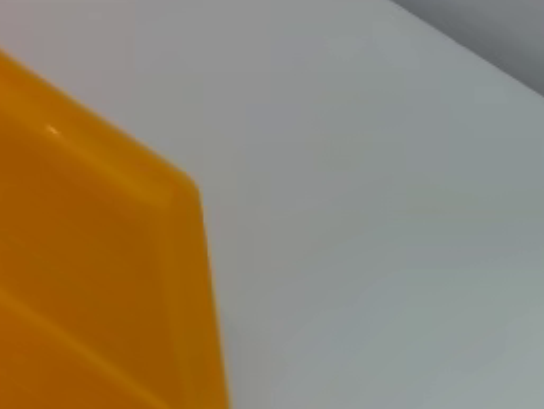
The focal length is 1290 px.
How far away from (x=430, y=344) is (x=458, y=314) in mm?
26

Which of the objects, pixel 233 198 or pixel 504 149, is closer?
pixel 233 198

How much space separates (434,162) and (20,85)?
0.294 m

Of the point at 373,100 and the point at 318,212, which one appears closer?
the point at 318,212

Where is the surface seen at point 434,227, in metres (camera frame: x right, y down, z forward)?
(0.070, 0.010, 0.548)

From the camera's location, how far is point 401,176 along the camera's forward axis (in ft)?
1.856

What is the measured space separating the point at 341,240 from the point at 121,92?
10.8 centimetres

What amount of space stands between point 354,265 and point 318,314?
3.6cm

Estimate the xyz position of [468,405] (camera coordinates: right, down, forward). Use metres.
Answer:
(0.074, 0.076, 0.476)

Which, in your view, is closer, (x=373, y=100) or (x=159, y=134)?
(x=159, y=134)

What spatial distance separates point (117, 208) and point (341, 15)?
13.66 inches

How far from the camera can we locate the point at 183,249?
1.045 ft

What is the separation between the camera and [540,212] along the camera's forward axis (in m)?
0.586

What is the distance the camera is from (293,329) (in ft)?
1.550

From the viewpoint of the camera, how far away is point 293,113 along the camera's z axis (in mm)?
570

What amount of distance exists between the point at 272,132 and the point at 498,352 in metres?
0.136

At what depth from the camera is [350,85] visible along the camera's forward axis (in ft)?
1.982

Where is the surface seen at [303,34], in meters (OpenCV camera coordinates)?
(0.015, -0.080, 0.620)

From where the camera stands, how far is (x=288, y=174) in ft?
1.764

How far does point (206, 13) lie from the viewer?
0.602m

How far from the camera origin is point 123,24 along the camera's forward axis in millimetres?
572
